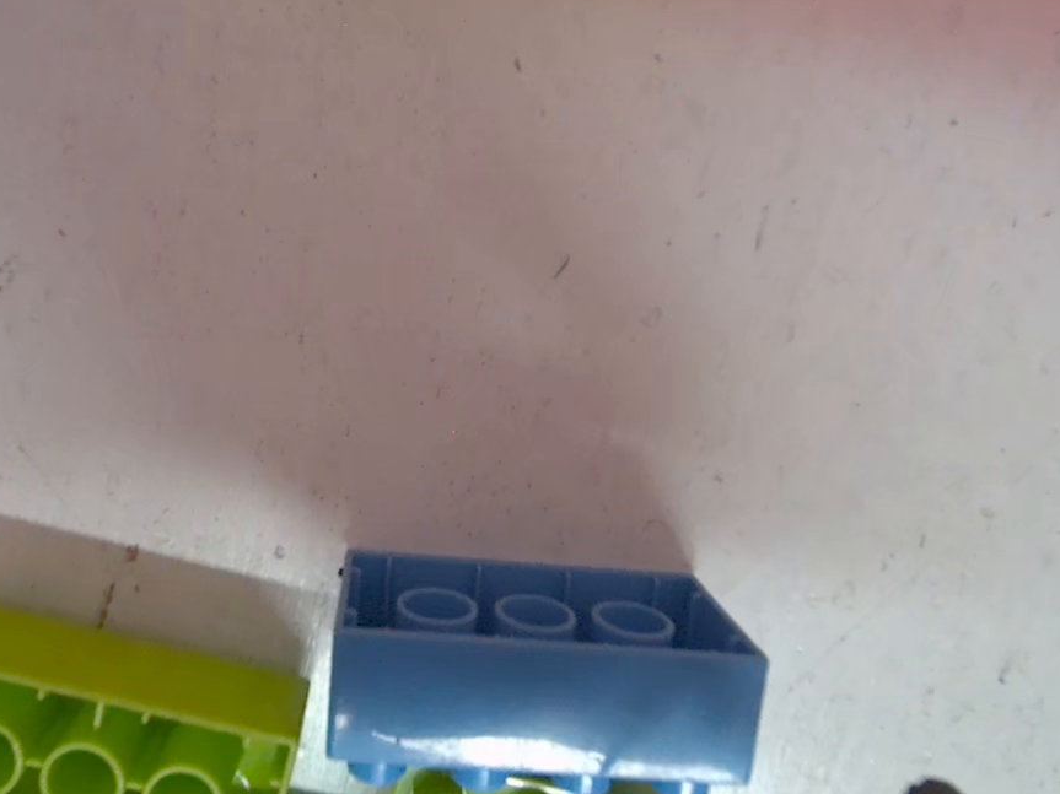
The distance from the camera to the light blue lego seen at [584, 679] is 12.0 cm.
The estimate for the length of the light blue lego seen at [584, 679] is 6.3 cm.
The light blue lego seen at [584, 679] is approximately 3.6 cm in width.
